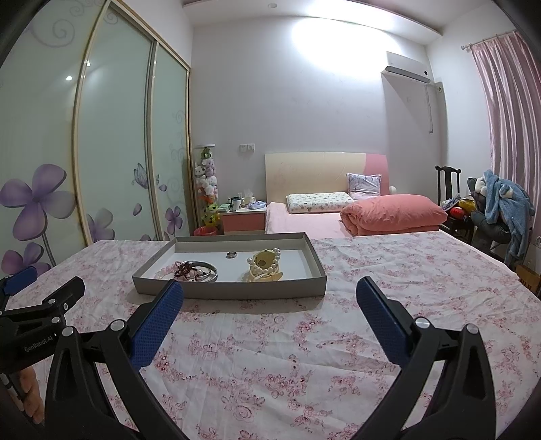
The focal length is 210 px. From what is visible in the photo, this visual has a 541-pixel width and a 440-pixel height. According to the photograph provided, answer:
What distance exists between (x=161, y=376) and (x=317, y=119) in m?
2.494

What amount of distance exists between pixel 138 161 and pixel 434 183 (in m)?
3.504

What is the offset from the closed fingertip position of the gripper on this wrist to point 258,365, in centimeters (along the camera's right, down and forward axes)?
(-1.3, 11.9, 5.4)

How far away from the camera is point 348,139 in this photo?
86.95 inches

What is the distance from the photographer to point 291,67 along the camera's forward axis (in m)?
2.001

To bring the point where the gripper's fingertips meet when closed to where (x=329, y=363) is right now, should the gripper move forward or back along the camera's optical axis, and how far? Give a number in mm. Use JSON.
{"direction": "forward", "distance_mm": 49}

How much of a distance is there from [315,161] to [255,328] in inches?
86.21

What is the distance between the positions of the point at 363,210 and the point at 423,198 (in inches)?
21.52

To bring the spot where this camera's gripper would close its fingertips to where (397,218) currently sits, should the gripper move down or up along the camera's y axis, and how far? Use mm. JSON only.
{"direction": "up", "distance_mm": 47}

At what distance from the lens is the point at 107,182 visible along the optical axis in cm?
99.1

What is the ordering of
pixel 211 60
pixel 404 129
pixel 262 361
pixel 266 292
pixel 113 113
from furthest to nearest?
pixel 404 129
pixel 211 60
pixel 113 113
pixel 266 292
pixel 262 361

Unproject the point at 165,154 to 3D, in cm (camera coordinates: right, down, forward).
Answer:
(-97.4, -60.7, 171.5)

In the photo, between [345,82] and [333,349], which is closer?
[333,349]

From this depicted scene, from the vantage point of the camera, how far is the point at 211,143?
2.248 meters

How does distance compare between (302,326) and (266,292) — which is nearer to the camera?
(302,326)

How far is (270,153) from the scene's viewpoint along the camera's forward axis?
2233mm

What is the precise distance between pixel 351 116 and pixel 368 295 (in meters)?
2.579

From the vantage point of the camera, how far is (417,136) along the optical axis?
7.041 feet

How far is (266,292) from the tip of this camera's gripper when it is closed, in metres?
0.181

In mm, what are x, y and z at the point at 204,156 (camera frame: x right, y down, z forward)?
(-712, -682, 2119)

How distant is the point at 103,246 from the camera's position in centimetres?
52.0

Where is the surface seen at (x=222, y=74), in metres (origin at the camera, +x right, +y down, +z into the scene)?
(-0.573, -1.756, 2.031)

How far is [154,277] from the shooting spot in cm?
35.6

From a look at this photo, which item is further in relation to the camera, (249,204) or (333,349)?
(249,204)

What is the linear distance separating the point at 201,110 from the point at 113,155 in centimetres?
144.9

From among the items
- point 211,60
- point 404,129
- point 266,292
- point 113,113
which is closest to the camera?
point 266,292

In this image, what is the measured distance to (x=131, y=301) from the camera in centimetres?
27.9
